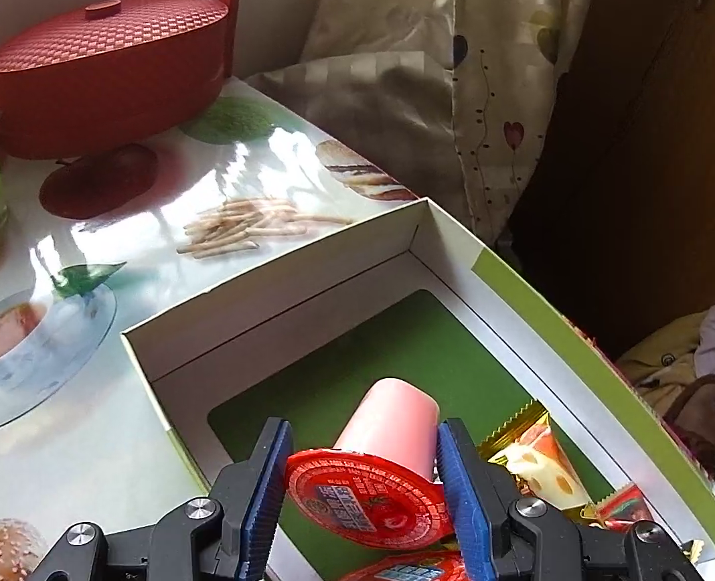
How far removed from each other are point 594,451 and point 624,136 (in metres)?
0.737

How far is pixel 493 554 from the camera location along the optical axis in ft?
0.207

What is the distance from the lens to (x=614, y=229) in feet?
2.461

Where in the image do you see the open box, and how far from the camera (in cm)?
[270, 278], 15.6 cm

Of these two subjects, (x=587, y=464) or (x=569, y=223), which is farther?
(x=569, y=223)

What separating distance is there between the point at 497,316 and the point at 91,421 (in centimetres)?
18.4

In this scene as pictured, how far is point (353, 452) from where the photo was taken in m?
0.093

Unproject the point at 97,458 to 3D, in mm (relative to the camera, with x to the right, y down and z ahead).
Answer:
(-97, 60, 121)

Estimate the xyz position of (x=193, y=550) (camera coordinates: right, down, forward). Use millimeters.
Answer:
(-31, 48, 61)

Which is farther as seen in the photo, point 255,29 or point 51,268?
point 255,29

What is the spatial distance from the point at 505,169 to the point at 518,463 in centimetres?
49.2

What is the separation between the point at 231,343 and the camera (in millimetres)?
162

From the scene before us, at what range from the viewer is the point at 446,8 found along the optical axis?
0.442 m

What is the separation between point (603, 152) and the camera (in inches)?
27.28

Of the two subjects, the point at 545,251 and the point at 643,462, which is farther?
the point at 545,251

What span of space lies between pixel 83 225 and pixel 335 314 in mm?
150

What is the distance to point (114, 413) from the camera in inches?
5.25

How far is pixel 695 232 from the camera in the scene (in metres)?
0.618

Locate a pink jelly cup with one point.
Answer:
(391, 432)
